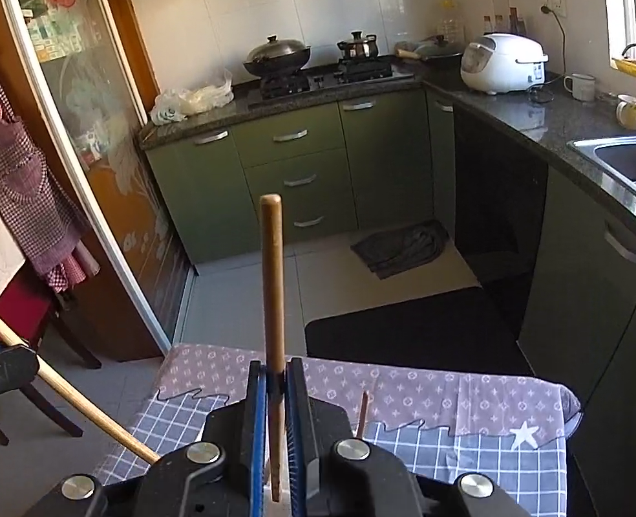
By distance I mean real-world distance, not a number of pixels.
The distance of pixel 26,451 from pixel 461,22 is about 2972 mm.
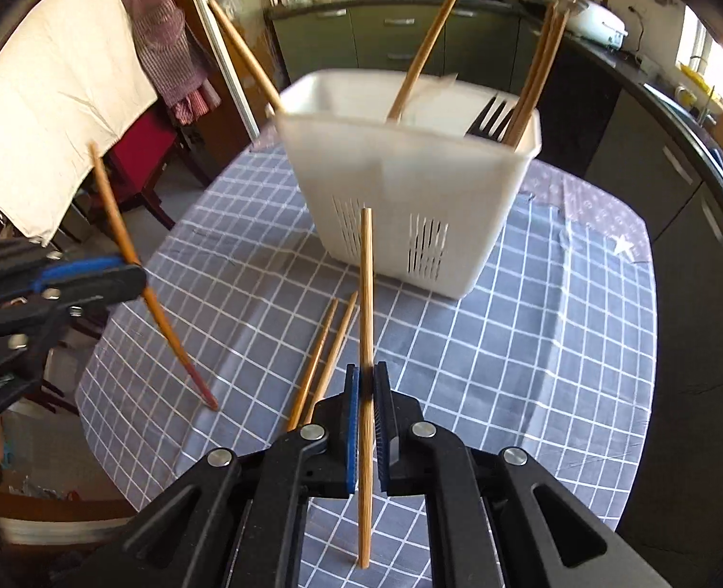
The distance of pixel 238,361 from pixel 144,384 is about 125 mm.
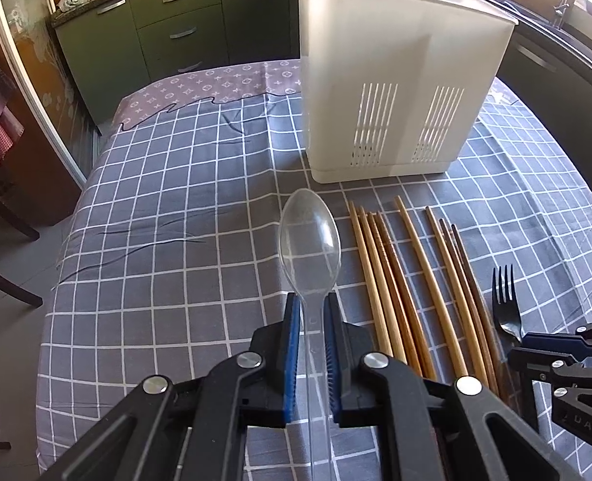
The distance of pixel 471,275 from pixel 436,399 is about 158 mm.
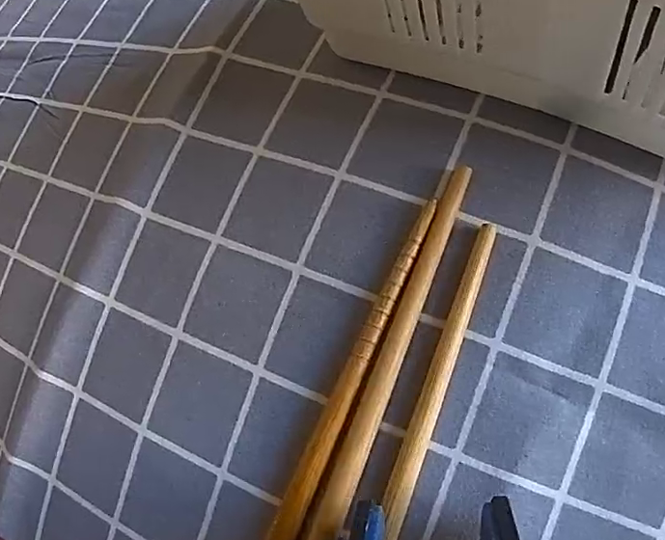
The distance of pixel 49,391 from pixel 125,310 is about 35 mm.
